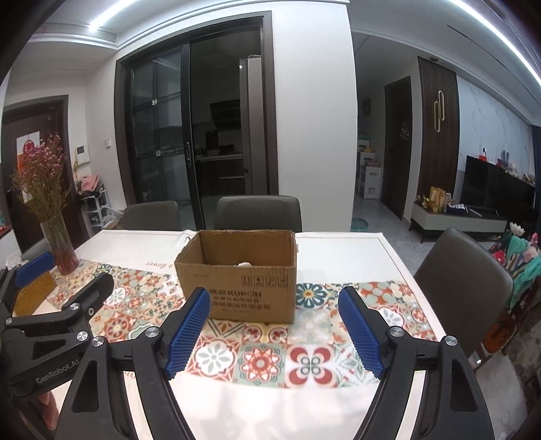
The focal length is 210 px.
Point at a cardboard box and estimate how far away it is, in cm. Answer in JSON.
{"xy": [258, 292], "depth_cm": 37.4}
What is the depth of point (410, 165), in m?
2.286
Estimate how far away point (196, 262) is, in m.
0.466
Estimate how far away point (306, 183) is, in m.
1.535
